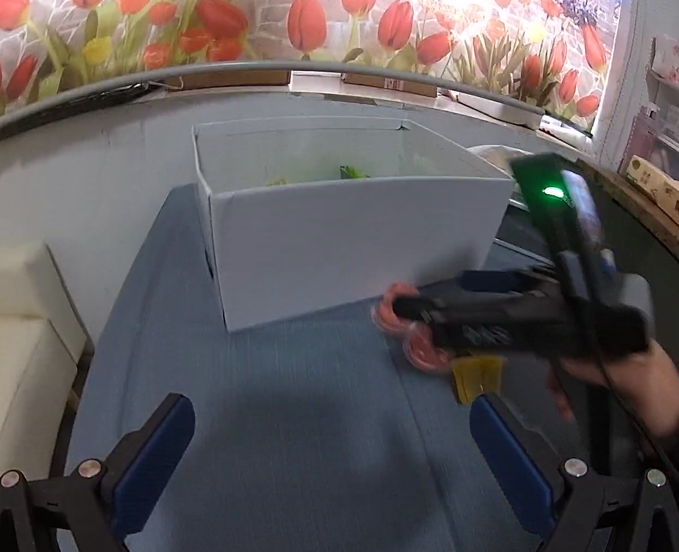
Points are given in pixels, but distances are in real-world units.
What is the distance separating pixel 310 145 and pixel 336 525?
0.39m

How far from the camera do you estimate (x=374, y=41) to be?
448mm

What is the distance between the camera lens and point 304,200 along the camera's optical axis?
213 mm

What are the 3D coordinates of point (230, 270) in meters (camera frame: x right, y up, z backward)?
(-0.074, 0.004, -0.222)

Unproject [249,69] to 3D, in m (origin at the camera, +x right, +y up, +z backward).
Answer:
(-0.135, 0.319, -0.430)

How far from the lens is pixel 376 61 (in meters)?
0.47

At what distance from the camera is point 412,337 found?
0.27 metres

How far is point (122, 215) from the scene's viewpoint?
557mm

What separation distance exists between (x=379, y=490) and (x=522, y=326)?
0.420ft

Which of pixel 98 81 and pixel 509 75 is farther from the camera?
pixel 509 75

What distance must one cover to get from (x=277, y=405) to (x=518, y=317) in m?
0.16

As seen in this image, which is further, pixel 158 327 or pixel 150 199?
pixel 150 199

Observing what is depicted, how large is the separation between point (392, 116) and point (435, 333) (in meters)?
0.48

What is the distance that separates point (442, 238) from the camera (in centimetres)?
30.0

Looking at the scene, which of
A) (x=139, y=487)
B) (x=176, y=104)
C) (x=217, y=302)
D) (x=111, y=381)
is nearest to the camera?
(x=139, y=487)

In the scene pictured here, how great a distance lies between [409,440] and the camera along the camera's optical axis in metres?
0.20

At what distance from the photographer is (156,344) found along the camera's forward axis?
9.35 inches

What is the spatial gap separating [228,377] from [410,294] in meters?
0.16

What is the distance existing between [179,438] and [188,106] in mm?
547

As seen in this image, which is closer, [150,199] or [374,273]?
[374,273]

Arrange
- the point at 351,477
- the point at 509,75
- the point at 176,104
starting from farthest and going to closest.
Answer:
1. the point at 509,75
2. the point at 176,104
3. the point at 351,477

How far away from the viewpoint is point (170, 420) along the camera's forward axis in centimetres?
8.6

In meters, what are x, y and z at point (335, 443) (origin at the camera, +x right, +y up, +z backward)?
(-0.003, -0.108, -0.198)
